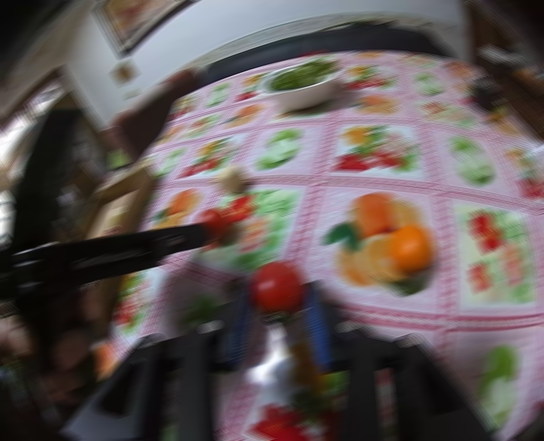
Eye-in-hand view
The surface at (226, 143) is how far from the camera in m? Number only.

0.318

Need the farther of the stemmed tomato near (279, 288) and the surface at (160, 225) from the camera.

surface at (160, 225)

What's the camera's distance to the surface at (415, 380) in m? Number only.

0.041

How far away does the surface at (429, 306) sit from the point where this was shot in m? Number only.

0.109

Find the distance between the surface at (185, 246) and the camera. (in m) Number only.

0.139

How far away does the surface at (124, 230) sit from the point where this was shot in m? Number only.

0.248

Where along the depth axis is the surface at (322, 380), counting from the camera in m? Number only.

0.107

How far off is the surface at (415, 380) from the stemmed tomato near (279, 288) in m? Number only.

0.077

